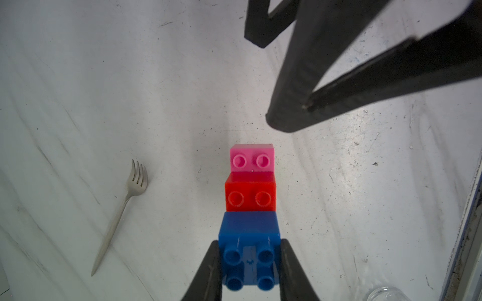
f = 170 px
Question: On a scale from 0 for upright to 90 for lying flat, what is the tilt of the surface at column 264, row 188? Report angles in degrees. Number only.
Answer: 81

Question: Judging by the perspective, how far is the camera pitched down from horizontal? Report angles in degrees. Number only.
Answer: 76

